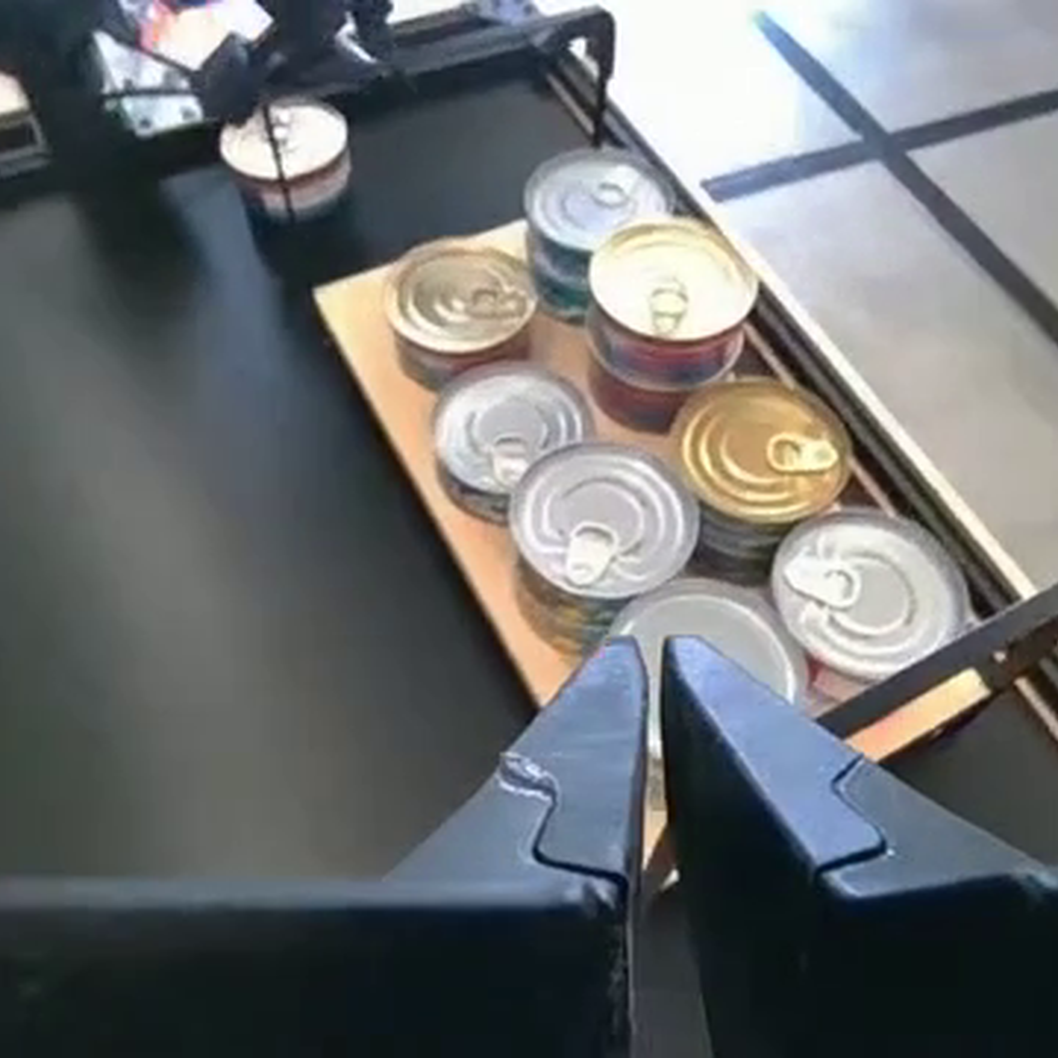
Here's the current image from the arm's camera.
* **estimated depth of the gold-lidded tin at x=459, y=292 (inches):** 21
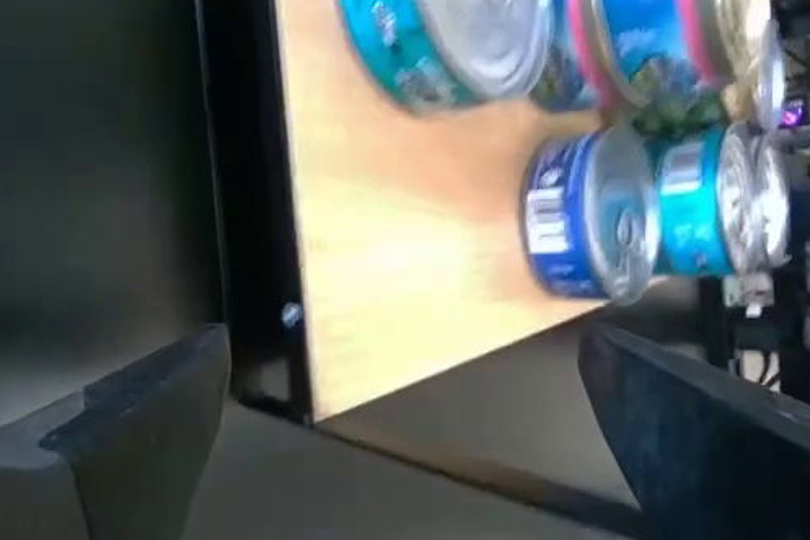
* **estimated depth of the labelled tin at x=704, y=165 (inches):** 10
